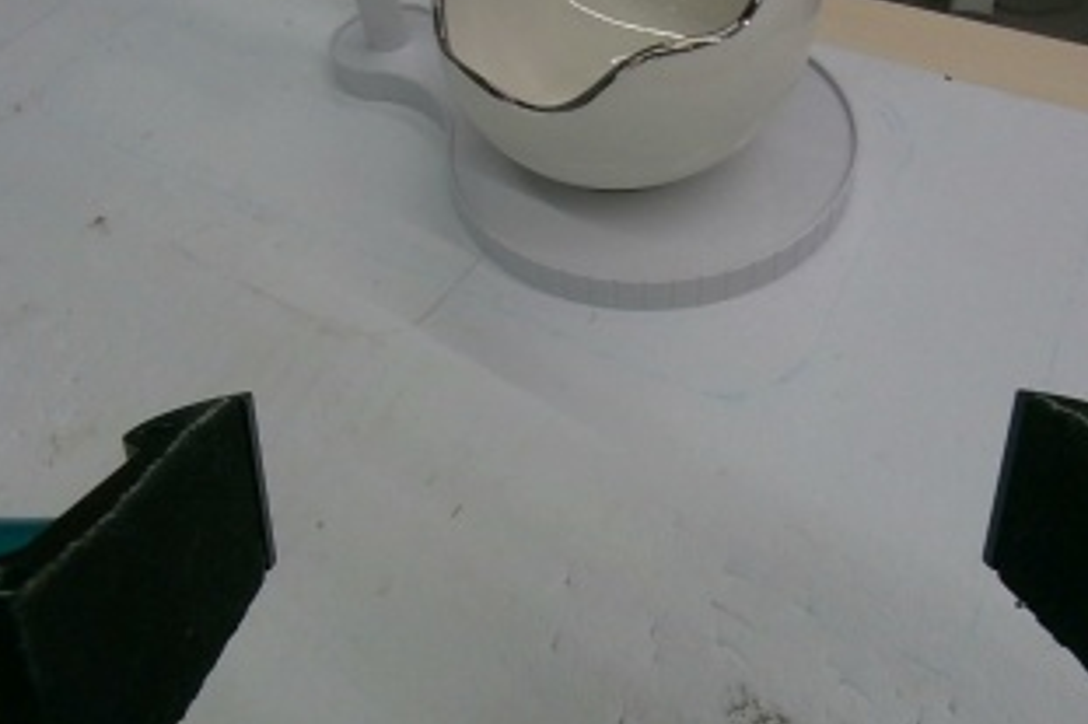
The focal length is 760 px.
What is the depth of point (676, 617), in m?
0.219
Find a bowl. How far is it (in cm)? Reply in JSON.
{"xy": [627, 92], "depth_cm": 22.6}
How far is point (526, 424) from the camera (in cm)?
25.8
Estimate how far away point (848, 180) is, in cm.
28.9
